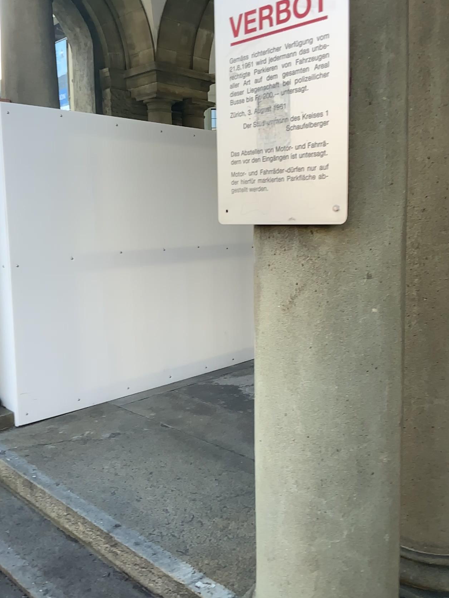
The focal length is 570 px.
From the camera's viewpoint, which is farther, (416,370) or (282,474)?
(416,370)

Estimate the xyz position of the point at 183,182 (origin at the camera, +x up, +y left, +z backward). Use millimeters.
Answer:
(966, 341, -4691)

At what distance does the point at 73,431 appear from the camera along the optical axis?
145 inches

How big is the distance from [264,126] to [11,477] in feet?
8.60

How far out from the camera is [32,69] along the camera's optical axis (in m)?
3.77

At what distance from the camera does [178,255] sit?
469 cm

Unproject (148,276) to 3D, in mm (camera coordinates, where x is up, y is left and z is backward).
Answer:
(179, 602, -4512)

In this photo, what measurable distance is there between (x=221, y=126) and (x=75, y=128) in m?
2.70

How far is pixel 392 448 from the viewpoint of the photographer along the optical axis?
1.49 meters

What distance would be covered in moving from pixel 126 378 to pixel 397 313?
10.6 ft

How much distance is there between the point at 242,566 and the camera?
7.62 feet

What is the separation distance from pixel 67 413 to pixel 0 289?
38.7 inches

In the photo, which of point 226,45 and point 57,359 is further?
point 57,359

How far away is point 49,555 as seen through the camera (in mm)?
2652

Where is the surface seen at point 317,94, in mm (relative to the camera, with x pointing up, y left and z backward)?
(468, -212, -1283)

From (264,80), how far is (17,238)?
2750 millimetres

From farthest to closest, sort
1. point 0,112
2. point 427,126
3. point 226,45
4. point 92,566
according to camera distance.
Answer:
point 0,112
point 92,566
point 427,126
point 226,45

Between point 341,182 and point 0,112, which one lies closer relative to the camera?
point 341,182

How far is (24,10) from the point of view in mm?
3717

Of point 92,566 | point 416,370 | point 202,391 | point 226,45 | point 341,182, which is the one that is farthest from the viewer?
point 202,391

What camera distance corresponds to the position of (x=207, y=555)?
2403 millimetres

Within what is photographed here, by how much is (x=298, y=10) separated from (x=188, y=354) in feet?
12.5

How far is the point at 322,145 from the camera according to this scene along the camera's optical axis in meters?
1.29
